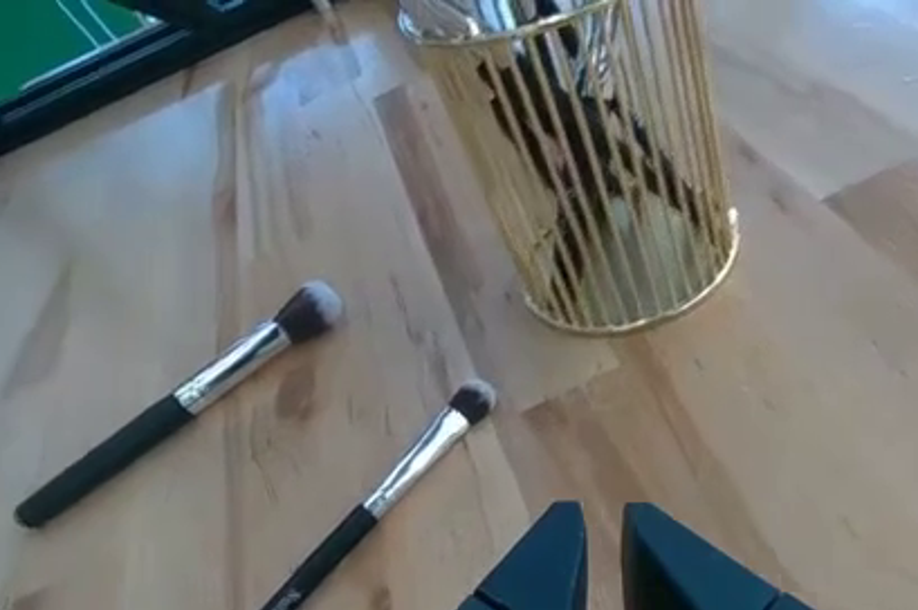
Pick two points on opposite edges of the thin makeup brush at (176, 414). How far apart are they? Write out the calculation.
Physical size ~ 14.1 cm
Endpoints: (31, 526), (333, 294)
Apparent size = sqrt((333 - 31)**2 + (526 - 294)**2) = 381 px
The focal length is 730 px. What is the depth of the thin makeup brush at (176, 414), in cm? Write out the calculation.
Depth = focal length * physical size / apparent size = 730 * 14.1 / 381 = 27.0 cm
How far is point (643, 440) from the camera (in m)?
0.212
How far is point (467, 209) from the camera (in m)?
0.321
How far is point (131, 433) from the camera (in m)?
0.278
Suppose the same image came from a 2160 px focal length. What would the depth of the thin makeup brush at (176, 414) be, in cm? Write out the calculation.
Depth = focal length * physical size / apparent size = 2160 * 14.1 / 381 = 79.9 cm
